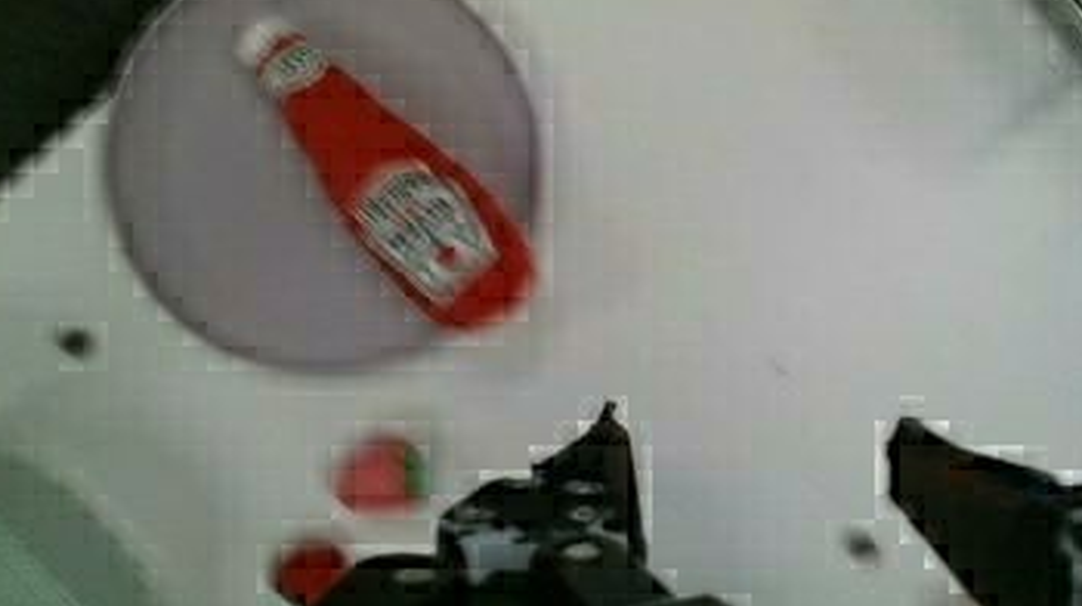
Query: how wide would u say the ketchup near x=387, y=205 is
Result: 6.1 cm
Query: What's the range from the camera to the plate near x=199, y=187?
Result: 53.4 cm
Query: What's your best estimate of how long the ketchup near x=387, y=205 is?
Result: 21.3 cm
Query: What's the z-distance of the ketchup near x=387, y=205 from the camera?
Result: 51.9 cm
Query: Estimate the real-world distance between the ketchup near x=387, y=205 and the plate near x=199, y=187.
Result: 10.9 cm
